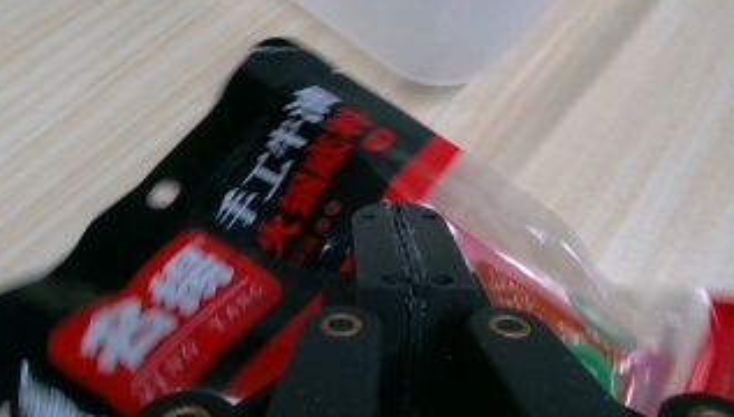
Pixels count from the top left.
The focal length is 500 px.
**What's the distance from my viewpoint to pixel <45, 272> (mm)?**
121 millimetres.

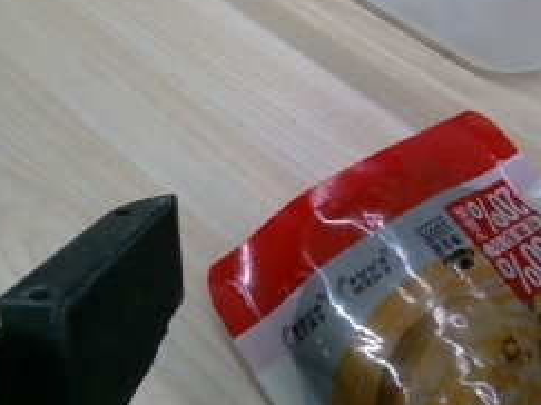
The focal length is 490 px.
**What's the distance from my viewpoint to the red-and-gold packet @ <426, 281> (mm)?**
111 millimetres.

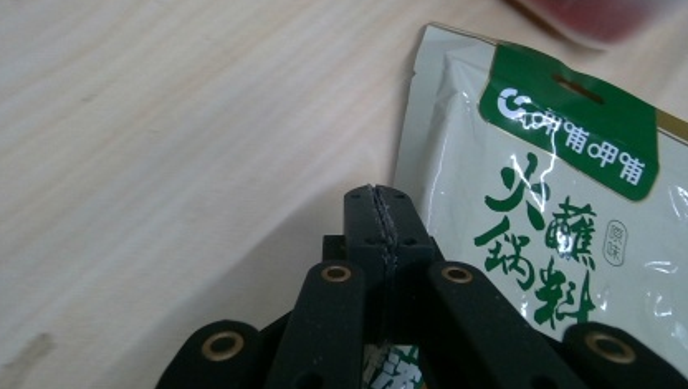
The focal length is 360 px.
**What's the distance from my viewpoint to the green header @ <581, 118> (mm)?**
142 millimetres.

